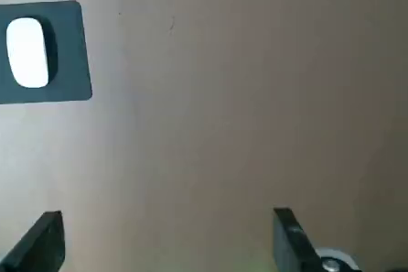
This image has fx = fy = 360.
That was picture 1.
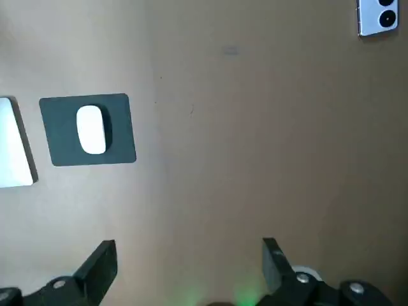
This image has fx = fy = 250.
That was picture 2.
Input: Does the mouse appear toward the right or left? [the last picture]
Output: Left
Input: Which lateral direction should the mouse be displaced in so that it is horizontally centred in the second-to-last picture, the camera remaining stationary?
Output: Right
